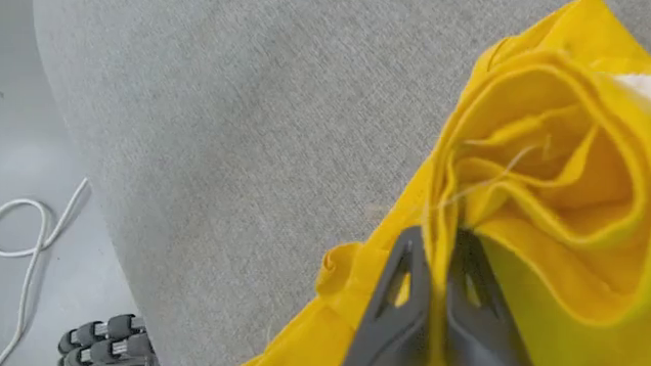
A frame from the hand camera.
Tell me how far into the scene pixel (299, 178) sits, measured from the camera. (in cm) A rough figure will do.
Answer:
20
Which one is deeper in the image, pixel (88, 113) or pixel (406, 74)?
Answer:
pixel (88, 113)
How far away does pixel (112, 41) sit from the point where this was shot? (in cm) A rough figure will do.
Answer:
29
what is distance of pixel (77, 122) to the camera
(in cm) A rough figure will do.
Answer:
29
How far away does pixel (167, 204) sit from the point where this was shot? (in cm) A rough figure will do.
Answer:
24
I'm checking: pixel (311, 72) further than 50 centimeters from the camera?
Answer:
no
